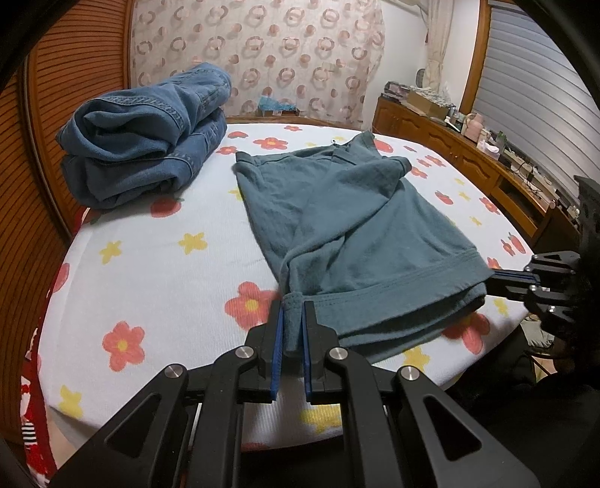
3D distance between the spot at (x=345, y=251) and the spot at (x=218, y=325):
10cm.
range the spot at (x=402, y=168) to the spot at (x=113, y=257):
28cm.
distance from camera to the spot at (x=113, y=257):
15cm.
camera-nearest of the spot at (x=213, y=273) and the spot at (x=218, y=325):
The spot at (x=218, y=325).
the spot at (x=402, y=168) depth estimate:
21cm.
